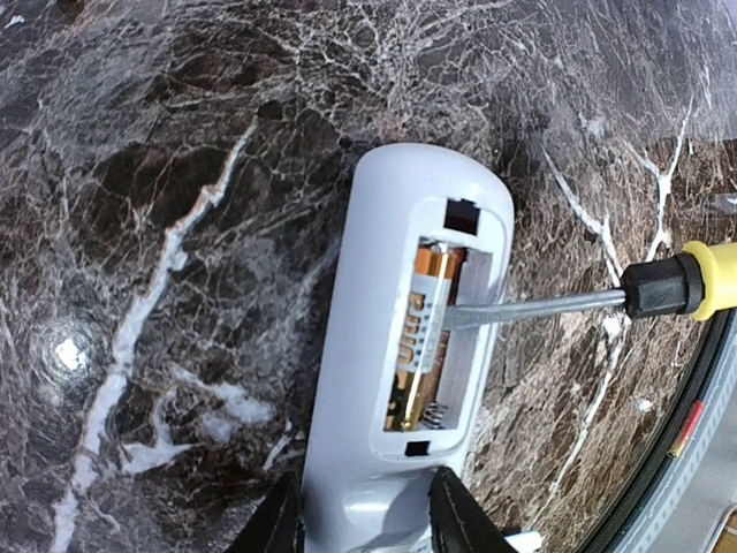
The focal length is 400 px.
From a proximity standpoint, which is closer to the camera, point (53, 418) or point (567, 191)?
point (53, 418)

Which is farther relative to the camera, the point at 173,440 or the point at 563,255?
the point at 563,255

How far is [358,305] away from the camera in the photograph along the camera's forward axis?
0.281ft

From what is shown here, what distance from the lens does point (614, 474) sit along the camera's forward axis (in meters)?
0.161

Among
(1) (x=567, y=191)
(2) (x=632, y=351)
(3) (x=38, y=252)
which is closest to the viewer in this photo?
(3) (x=38, y=252)

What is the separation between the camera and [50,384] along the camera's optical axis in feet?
0.244

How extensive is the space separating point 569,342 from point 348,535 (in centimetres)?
10.4

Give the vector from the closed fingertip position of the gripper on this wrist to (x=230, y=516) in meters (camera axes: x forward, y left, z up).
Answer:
(0.000, 0.038, -0.012)

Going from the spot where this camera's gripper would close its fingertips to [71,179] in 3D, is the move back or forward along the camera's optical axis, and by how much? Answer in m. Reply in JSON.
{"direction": "back", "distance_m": 0.018}

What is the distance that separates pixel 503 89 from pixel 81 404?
0.155 meters

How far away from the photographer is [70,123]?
7.2 centimetres

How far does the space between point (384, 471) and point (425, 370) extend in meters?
0.026

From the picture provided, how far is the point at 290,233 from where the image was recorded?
9.4 cm

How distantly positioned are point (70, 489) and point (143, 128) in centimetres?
9.6

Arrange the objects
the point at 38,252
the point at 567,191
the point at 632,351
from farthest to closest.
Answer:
the point at 632,351
the point at 567,191
the point at 38,252

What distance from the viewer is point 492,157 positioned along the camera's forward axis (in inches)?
4.52

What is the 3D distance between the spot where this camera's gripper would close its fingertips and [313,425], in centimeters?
2.2

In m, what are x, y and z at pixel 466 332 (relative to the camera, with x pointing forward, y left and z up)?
(0.094, -0.026, -0.013)

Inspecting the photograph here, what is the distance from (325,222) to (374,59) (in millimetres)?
49

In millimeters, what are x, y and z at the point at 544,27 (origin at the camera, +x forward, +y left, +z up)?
(122, -73, 99)

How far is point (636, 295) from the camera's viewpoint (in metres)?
0.073

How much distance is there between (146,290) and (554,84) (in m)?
0.150

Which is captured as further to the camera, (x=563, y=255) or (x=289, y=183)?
(x=563, y=255)

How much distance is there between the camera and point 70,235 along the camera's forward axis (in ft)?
0.246

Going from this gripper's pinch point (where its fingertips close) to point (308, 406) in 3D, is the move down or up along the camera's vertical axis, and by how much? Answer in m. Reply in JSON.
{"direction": "up", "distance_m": 0.021}

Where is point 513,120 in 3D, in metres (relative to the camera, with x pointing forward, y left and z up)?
(0.117, -0.051, 0.052)

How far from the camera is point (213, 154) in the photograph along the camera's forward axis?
86 millimetres
